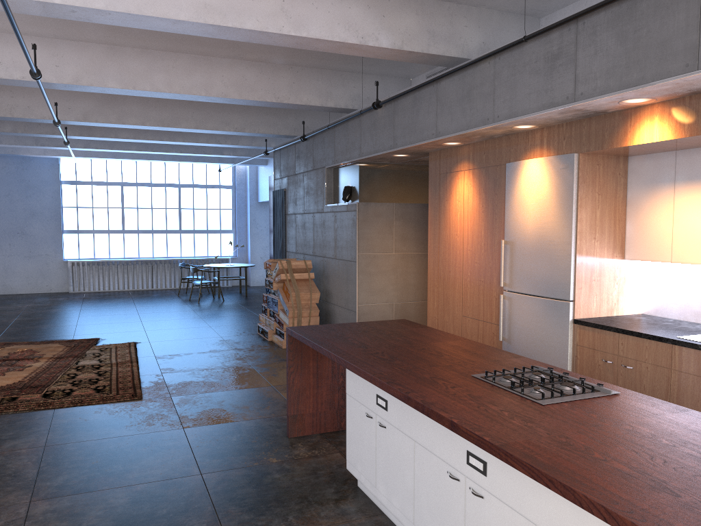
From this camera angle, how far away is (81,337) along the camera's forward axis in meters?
9.87

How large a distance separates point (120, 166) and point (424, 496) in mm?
16011

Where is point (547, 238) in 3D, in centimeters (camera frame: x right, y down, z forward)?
(151, -33, 535)

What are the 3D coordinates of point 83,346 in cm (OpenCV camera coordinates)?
(-432, 103, 896)

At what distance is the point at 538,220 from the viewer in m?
5.45

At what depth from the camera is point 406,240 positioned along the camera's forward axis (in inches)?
337

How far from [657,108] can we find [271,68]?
5272 mm

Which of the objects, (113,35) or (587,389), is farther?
(113,35)

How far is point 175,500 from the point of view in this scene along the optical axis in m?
4.05

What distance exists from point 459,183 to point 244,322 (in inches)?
238

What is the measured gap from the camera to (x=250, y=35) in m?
5.24

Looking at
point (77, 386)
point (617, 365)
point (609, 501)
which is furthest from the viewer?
point (77, 386)

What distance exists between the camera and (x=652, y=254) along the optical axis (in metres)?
5.07

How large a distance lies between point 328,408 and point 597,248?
8.95 ft

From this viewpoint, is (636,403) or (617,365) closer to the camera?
(636,403)

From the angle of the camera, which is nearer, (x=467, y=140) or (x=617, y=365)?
(x=617, y=365)

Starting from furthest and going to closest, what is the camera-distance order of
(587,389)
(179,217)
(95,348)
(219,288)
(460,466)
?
(179,217) → (219,288) → (95,348) → (587,389) → (460,466)

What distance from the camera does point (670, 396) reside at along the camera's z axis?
4306 millimetres

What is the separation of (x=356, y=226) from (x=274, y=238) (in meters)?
4.20

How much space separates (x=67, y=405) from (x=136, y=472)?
2.11 meters

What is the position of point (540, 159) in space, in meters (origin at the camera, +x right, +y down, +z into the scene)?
(1.46, -1.03, 5.39)

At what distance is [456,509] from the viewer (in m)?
2.95

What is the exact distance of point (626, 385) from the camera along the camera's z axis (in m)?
4.67
